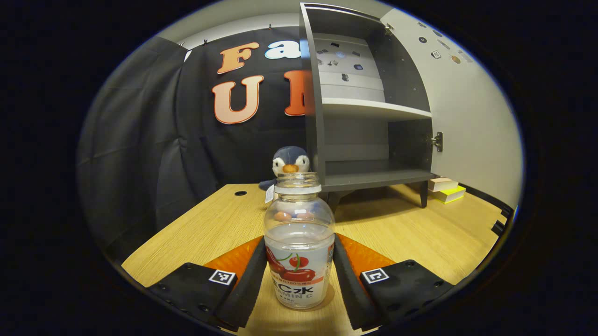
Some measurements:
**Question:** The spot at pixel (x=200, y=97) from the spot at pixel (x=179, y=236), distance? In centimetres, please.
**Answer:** 89.6 centimetres

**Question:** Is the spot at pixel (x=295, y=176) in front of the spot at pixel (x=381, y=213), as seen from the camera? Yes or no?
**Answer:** Yes

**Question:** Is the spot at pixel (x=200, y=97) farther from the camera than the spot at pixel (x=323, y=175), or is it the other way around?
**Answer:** The spot at pixel (x=200, y=97)

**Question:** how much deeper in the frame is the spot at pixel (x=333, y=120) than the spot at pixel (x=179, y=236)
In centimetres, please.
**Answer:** 23.5 centimetres

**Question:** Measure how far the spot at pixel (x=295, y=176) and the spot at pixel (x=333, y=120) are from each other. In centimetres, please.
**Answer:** 47.2 centimetres

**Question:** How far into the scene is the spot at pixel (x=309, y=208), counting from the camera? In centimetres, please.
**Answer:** 11.1 centimetres

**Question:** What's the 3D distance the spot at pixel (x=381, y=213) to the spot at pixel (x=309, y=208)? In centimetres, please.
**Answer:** 38.5 centimetres

